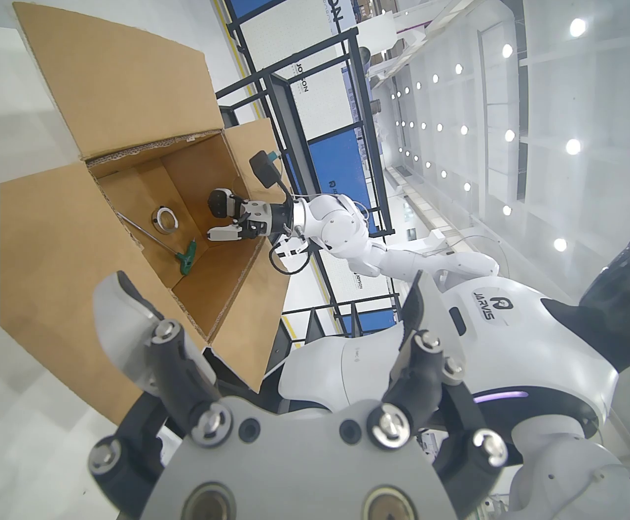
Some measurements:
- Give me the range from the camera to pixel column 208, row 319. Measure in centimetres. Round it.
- 32 centimetres
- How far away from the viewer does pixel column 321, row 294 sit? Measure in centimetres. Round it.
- 388 centimetres
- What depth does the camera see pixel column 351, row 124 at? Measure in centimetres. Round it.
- 281 centimetres
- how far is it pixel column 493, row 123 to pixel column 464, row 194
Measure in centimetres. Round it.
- 152 centimetres
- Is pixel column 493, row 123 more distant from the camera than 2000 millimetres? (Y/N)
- Y
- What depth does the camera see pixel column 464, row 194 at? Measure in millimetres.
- 5282 millimetres
